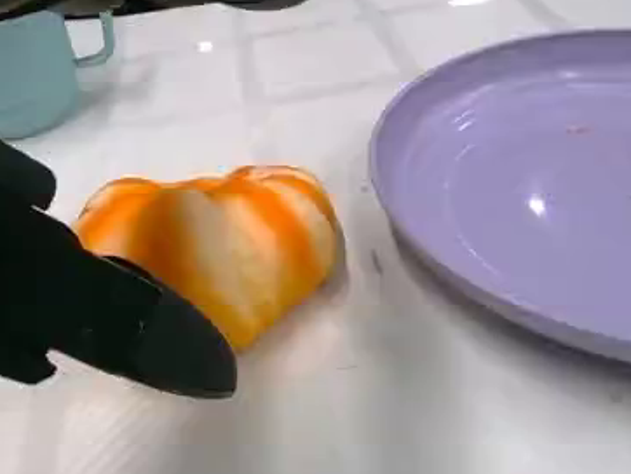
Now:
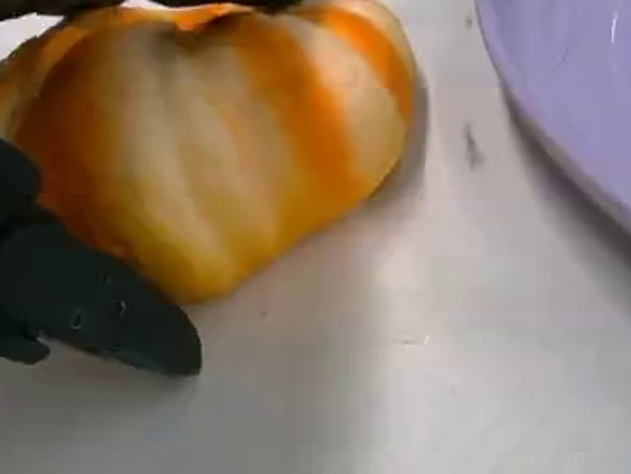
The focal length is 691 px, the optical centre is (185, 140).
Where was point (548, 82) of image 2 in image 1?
[414, 220]
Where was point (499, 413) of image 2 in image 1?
[408, 393]
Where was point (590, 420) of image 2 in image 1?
[453, 390]
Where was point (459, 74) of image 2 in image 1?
[363, 219]
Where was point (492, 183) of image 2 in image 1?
[390, 279]
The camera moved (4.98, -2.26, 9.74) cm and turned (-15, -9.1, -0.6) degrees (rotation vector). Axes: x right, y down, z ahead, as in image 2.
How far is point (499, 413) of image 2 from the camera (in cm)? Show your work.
Match in image 1: (408, 393)
Lens distortion: small
Without the rotation = (408, 393) rotated by (15, 9.1, 0.6) degrees = (517, 214)
Shift in y = 214 - 413 = -199 px
Pixels from centre = 214 - 140 = 74 px
Depth = (focal length × move down - pixels from centre × move ahead) / shift = (691 × (-2.26) - 74 × 9.74) / (-199) = (-1561.66 - 720.76) / (-199) = -2282.42 / (-199) = 11.5 cm
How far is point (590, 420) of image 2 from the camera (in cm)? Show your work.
Match in image 1: (453, 390)
Lens distortion: too large to triangulate
Estimated depth ≈ 11.1 cm
